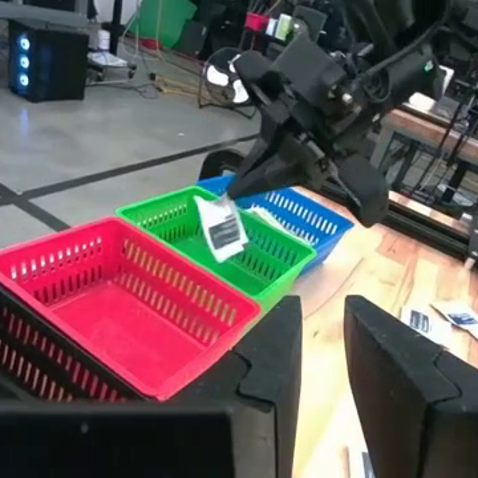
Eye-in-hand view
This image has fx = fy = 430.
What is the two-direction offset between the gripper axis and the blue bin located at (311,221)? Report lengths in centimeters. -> right 1.9 and down 9.8
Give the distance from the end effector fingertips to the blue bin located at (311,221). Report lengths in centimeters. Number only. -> 41.6
